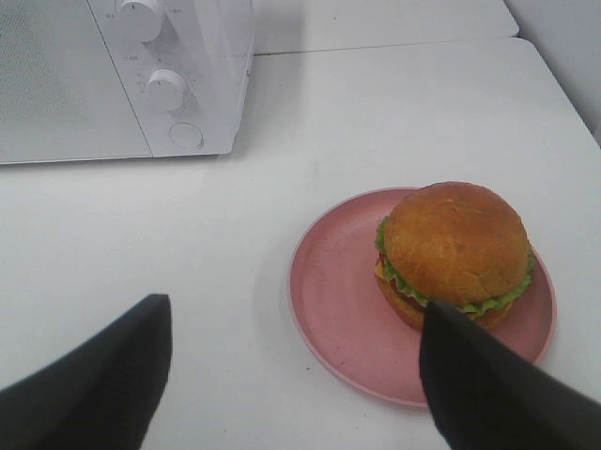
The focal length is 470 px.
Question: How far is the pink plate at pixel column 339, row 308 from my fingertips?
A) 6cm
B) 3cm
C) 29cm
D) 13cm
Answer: C)

